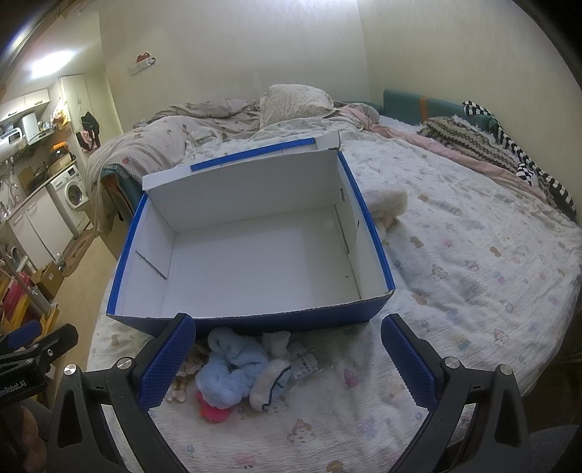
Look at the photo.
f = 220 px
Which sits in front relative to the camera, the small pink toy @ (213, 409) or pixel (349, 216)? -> small pink toy @ (213, 409)
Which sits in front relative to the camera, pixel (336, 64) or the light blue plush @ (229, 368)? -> light blue plush @ (229, 368)
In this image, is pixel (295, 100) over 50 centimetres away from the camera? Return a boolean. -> true
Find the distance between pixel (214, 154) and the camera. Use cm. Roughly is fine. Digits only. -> 95
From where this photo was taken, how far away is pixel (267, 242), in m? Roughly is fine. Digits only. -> 0.38
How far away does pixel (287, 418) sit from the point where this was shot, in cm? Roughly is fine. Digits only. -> 20
